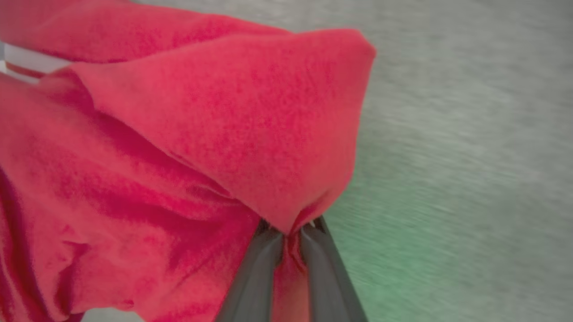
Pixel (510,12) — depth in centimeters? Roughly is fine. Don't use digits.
nine centimetres
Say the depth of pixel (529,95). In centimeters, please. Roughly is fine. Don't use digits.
nine centimetres
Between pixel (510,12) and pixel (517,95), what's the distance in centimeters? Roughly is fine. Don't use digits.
four centimetres
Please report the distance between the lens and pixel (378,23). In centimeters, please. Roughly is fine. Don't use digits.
ten centimetres
